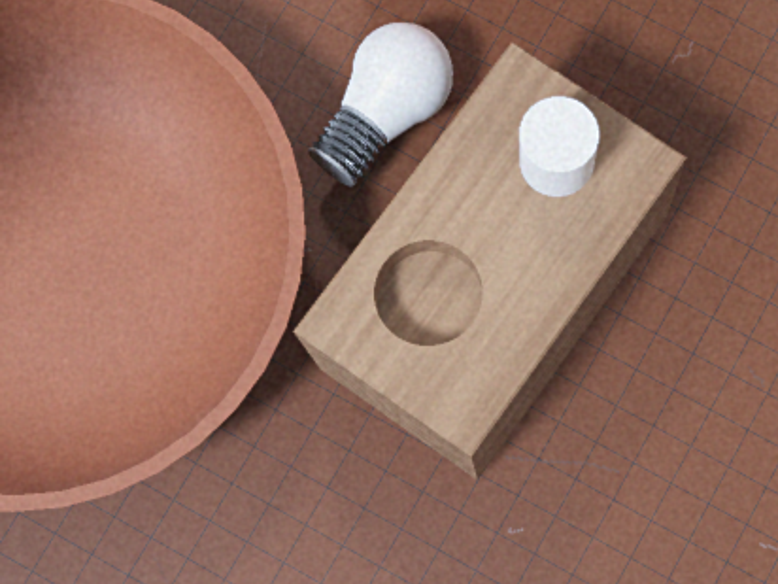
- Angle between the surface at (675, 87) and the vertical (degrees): 90
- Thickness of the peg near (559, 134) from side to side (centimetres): 1.4
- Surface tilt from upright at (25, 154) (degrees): 90
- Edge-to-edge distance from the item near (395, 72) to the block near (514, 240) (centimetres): 1.1
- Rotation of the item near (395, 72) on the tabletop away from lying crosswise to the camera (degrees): 53
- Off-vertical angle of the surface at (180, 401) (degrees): 49
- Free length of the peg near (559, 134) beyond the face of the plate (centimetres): 1.3
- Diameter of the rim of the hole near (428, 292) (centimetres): 2.0
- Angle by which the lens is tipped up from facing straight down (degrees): 16
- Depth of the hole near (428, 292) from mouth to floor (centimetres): 0.7
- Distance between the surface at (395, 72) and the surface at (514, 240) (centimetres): 4.9
